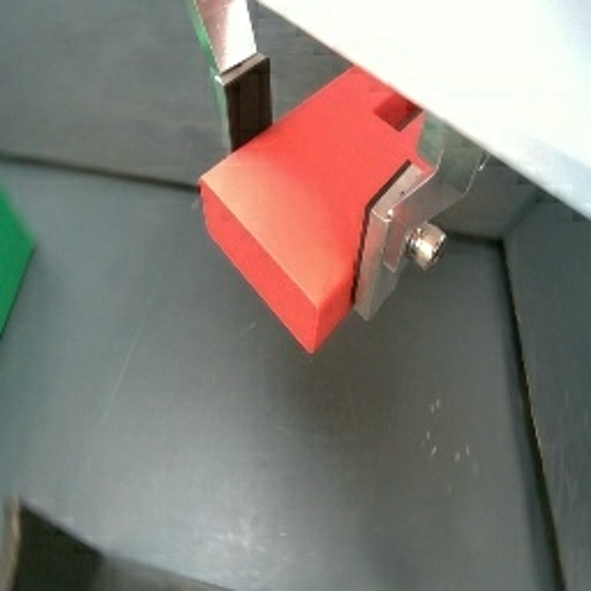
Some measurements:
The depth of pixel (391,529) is 7.4 inches.
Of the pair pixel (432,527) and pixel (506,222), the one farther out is pixel (506,222).
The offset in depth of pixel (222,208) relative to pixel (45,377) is -3.5 inches.
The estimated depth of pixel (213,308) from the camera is 10.1 inches.
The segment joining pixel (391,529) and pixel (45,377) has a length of 8.7 inches.
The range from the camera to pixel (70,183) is 12.6 inches.
